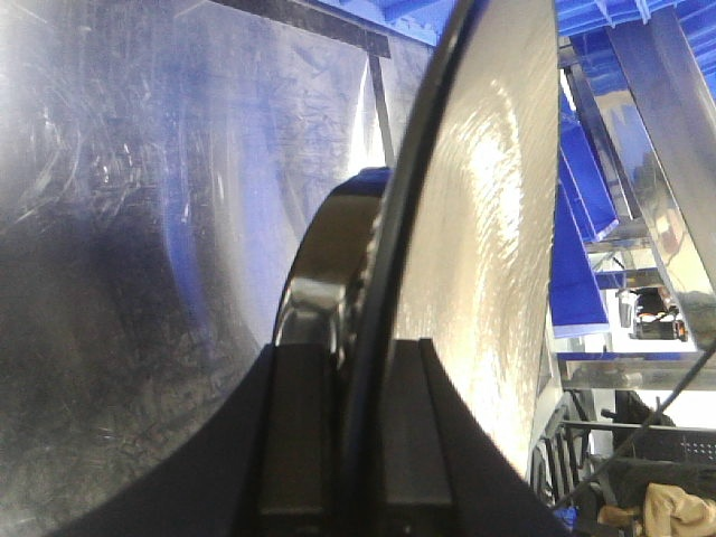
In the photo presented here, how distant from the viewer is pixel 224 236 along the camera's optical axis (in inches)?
10.75

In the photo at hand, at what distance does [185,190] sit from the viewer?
0.257 metres

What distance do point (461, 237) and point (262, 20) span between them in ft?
0.725

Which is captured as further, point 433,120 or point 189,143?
point 189,143

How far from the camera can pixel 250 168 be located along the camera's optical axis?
29.7cm

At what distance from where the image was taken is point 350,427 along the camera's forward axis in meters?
0.087

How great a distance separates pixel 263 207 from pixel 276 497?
236 mm

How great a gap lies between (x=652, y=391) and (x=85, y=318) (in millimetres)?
701

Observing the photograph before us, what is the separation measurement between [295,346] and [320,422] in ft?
0.068

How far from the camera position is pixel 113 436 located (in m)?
0.228

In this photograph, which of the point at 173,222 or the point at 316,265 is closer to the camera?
the point at 316,265

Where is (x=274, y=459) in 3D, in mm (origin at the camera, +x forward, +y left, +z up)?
(81, 10, -31)

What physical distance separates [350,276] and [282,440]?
1.45 inches

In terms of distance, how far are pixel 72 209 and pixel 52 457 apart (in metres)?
0.100

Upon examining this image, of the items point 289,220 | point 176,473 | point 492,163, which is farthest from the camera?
point 289,220

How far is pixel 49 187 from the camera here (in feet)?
0.686

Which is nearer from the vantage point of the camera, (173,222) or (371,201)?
(371,201)

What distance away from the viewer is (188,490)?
6.8 centimetres

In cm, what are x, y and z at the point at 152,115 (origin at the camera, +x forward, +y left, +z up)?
(24.5, 8.5, 5.7)

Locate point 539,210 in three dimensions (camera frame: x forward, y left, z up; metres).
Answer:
(0.216, -0.076, 0.013)

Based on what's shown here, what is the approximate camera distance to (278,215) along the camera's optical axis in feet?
1.023

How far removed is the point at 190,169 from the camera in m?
0.260

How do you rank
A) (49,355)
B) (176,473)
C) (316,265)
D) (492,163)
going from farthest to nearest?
(49,355), (492,163), (316,265), (176,473)
